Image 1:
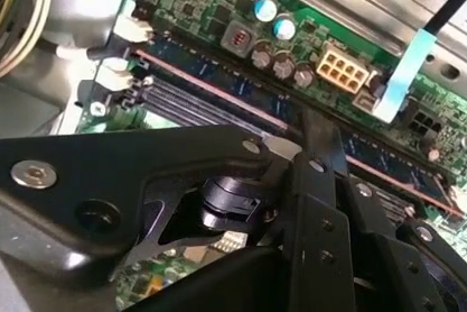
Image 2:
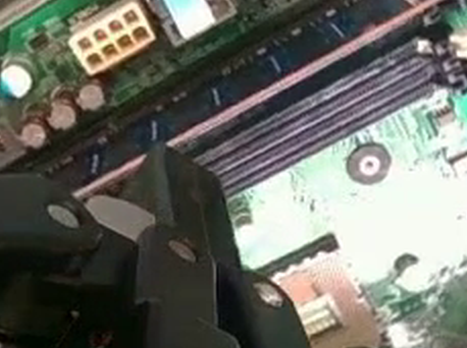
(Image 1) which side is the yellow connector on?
right
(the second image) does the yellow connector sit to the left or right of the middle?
left
